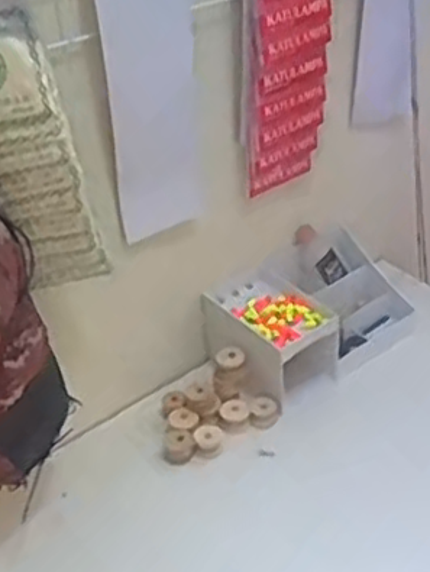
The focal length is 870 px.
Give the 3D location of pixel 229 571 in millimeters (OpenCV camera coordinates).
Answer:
(15, 274, 834)

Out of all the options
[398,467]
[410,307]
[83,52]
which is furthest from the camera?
[410,307]

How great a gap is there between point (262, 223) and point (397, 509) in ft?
1.19

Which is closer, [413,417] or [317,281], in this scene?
[413,417]

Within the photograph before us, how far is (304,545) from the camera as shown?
0.87 meters

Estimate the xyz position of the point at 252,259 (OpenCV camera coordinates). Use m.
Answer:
(0.046, -0.030, 1.044)

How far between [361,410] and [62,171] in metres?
0.44

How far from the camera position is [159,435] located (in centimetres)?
96.7

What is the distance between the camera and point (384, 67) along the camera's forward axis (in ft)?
3.38

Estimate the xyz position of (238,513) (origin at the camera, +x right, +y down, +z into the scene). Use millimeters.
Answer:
(25, 231, 883)

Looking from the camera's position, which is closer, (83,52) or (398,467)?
(83,52)

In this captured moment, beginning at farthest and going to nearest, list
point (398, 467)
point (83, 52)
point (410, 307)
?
point (410, 307) → point (398, 467) → point (83, 52)

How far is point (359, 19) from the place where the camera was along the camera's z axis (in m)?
0.99

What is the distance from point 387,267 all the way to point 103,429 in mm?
443

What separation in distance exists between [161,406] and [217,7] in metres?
0.44

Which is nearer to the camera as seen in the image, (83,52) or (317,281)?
(83,52)

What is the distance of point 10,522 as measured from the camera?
90.9 centimetres

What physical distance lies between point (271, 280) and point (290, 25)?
1.015 ft

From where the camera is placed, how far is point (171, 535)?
861mm

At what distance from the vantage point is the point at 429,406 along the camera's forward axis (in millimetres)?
975

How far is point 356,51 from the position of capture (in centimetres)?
101.1

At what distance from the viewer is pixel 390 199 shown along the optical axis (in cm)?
111.8

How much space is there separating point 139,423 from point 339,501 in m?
0.24
